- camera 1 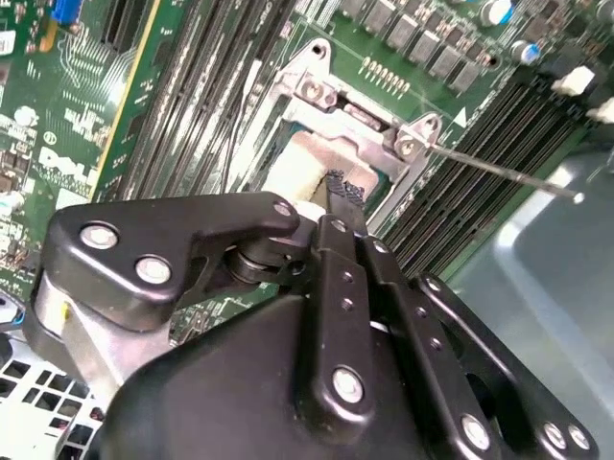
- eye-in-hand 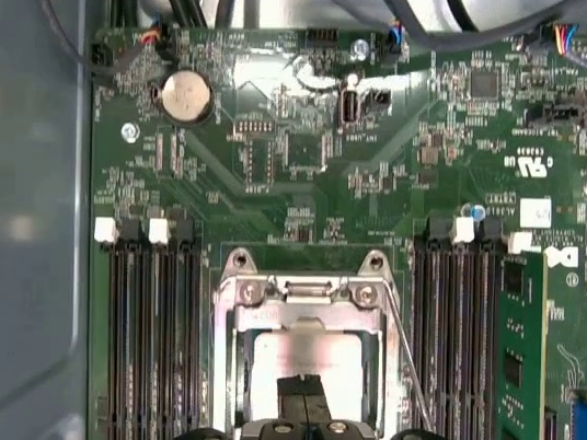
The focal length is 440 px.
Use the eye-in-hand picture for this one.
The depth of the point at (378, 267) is 18 centimeters.
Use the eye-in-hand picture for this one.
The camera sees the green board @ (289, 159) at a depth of 18 centimeters.
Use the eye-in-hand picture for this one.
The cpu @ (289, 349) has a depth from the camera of 17 centimeters.
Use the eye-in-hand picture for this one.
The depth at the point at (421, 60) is 18 centimeters.
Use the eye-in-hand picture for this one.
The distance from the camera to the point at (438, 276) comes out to 18 centimeters.
